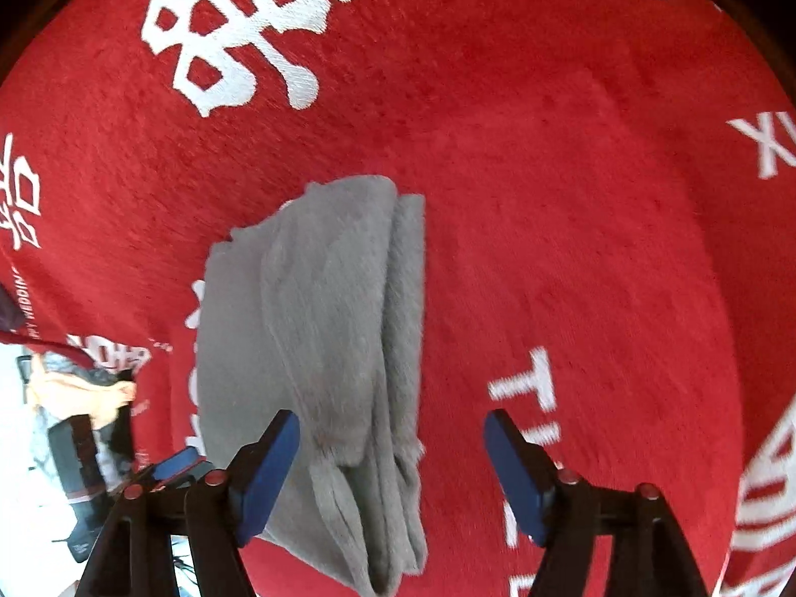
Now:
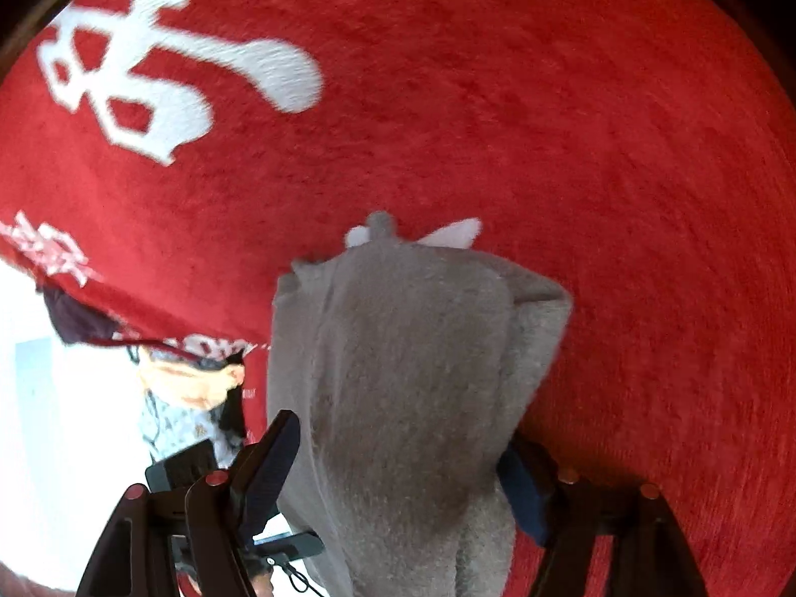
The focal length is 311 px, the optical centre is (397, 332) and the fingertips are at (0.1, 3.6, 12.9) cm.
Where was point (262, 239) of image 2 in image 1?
[221, 199]
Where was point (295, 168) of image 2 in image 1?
[275, 144]
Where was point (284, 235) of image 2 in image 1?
[237, 199]
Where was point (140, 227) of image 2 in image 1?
[133, 167]
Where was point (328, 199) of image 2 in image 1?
[279, 173]
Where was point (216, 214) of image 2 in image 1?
[207, 165]
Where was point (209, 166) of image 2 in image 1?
[228, 126]
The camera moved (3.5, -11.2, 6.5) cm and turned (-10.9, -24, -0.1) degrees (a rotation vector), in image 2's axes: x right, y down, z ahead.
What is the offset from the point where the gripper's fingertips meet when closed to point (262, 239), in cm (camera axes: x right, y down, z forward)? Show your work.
Match in image 1: (221, 199)
Lens distortion: too large to triangulate
Depth: about 19.8 cm
Right of the camera: about -9.6 cm
Down from the camera: about -6.6 cm
From the fingertips = (right, down, depth) - fingertips = (-9.6, -6.6, 19.8) - (0.1, 3.6, 12.9) = (-9.7, -10.2, 6.9) cm
Between the fingers? no
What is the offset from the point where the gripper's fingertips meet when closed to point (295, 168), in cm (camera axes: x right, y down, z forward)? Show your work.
Match in image 1: (275, 144)
Lens distortion: too large to triangulate
Depth: about 12.9 cm
Right of the camera: about -4.9 cm
Down from the camera: about -7.9 cm
From the fingertips = (right, down, depth) - fingertips = (-4.9, -7.9, 12.9) - (0.1, 3.6, 12.9) = (-5.0, -11.5, 0.0) cm
Between the fingers? no
